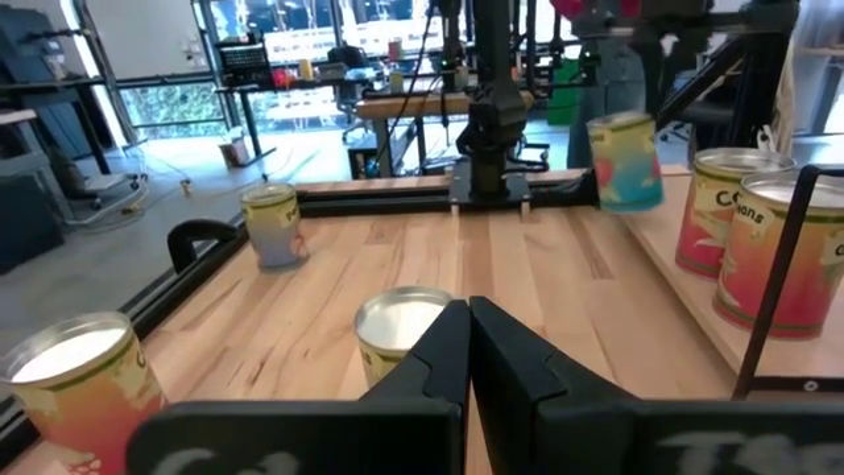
Q: For the blue-labelled can seen at x=625, y=158 and the mid-table can seen at x=400, y=312, whose distance to the camera is larger?
A) the mid-table can B) the blue-labelled can
A: B
Q: Judging by the image, how wide do you think the blue-labelled can seen at x=625, y=158 is?
A) 1.7 inches B) 2.5 inches C) 3.7 inches
A: B
Q: What's the overall length of the blue-labelled can seen at x=625, y=158?
A) 2.4 inches B) 1.4 inches C) 4.2 inches
A: C
Q: How far off is the orange can seen at x=81, y=378 from whoever took this picture?
A) 39.4 inches B) 19.7 inches C) 9.8 inches D) 79.1 inches
A: C
